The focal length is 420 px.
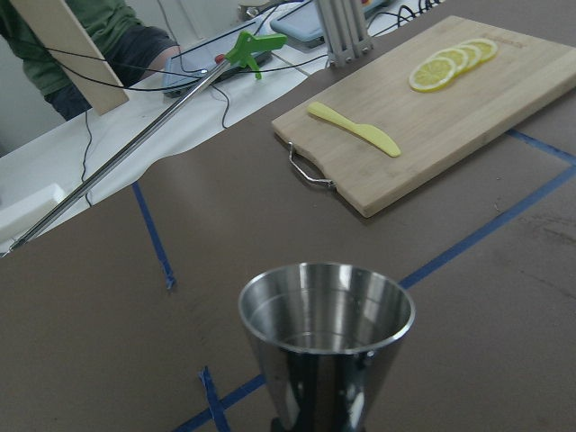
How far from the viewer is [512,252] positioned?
35.6cm

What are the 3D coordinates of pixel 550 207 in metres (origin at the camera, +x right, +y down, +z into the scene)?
(0.235, -0.010, 0.374)

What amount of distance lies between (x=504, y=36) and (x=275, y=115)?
1.072 feet

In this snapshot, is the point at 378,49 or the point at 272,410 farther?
the point at 378,49

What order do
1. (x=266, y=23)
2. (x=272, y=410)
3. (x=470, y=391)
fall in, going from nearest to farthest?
(x=470, y=391) < (x=272, y=410) < (x=266, y=23)

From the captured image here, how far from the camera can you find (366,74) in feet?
1.96

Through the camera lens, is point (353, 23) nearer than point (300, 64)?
Yes

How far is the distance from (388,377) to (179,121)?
2.609ft

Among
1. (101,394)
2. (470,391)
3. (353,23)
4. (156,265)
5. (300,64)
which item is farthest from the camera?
(300,64)

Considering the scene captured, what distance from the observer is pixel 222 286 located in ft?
1.43

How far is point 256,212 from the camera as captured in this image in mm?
498

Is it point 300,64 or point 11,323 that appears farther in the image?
point 300,64

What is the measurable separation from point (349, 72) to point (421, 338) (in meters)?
0.44

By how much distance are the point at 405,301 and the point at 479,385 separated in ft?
0.60

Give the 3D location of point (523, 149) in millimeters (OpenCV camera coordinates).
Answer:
(242, -71, 430)

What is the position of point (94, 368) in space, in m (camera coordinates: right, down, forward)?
(-0.193, 0.150, 0.416)

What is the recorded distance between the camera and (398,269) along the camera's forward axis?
0.38 metres

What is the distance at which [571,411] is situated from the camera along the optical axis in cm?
26.6

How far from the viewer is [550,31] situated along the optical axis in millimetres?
552

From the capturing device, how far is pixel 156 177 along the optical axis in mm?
622

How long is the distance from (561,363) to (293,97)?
0.49m

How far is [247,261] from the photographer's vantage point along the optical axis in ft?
1.48

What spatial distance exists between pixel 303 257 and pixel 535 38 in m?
0.41
